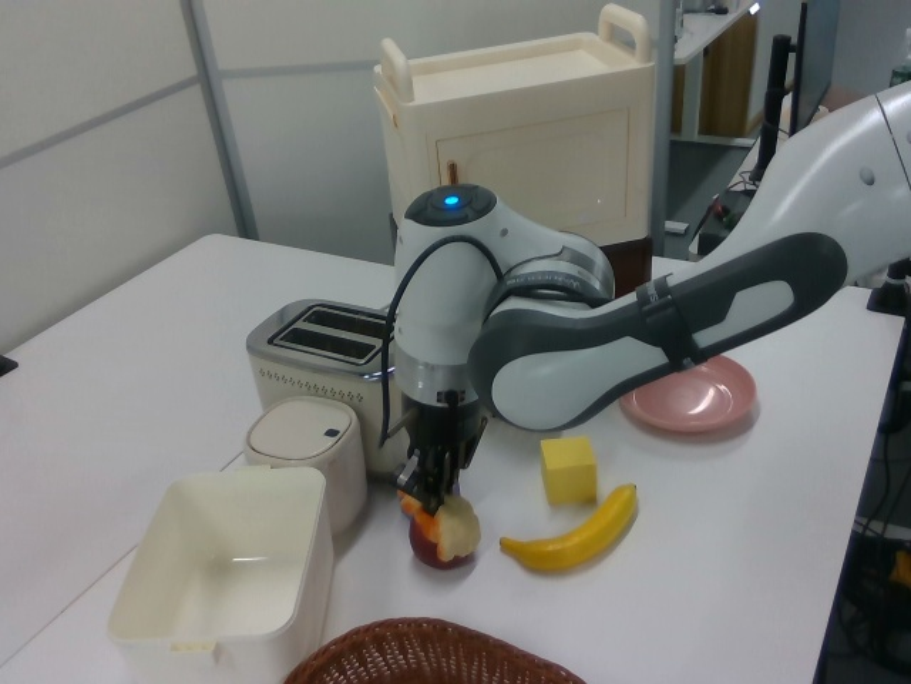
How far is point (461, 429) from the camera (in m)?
0.773
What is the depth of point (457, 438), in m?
0.776
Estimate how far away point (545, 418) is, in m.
0.607
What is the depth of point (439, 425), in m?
0.762
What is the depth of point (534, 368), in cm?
58.8
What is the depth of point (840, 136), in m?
0.555
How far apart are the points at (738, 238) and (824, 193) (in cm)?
5.8
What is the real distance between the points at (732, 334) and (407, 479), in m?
0.343
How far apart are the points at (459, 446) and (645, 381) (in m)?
0.273
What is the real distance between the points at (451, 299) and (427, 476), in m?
0.235
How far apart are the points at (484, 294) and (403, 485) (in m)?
0.214
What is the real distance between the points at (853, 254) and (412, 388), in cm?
35.8
